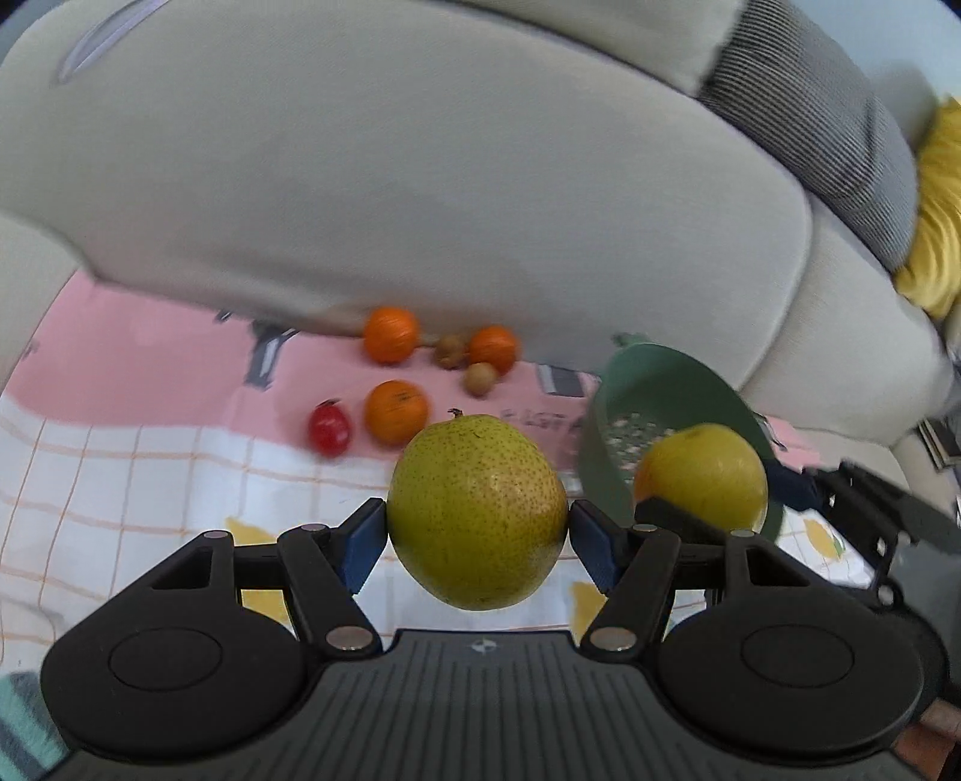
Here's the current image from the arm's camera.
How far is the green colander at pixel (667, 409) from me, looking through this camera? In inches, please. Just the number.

15.2

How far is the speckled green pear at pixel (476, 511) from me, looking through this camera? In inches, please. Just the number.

4.5

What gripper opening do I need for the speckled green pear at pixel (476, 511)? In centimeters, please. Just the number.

5.7

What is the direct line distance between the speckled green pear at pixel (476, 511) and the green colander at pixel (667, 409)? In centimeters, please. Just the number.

32.1

